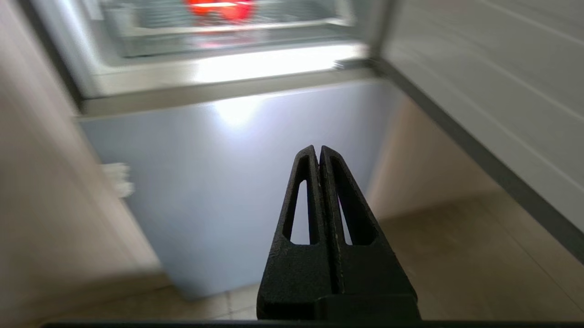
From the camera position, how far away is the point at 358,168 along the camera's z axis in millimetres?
743

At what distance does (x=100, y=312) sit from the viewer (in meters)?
0.97

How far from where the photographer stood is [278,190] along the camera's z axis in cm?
71.5

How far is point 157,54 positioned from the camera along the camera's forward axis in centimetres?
49.7

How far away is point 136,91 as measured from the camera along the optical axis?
51.3cm

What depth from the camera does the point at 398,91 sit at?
1.965 ft

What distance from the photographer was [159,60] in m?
0.49

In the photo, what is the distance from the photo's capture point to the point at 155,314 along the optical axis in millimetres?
968

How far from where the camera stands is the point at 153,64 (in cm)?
49.3
